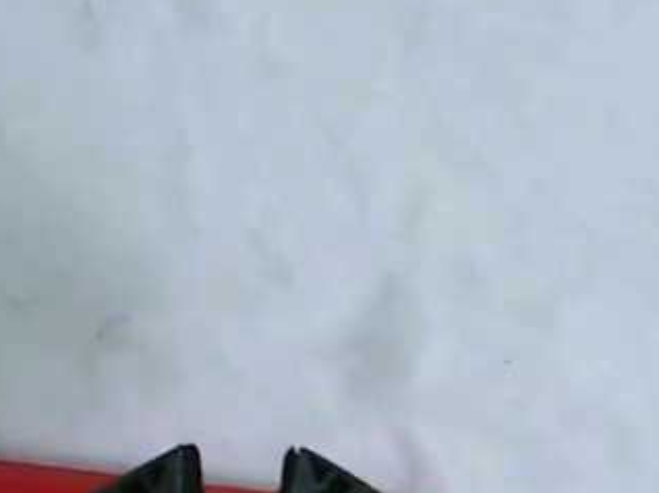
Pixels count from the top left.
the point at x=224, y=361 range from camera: 6.3 inches
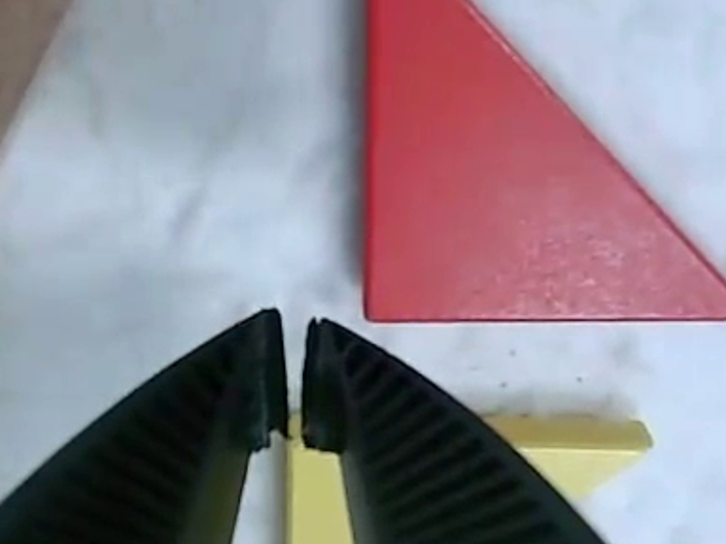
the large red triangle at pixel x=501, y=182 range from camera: 5.3 inches
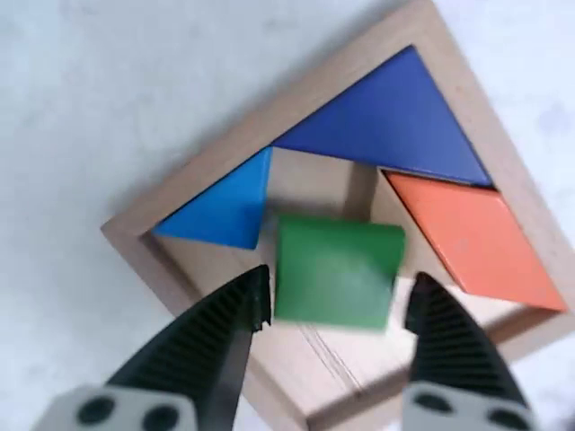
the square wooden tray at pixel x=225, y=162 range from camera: 4.8 inches
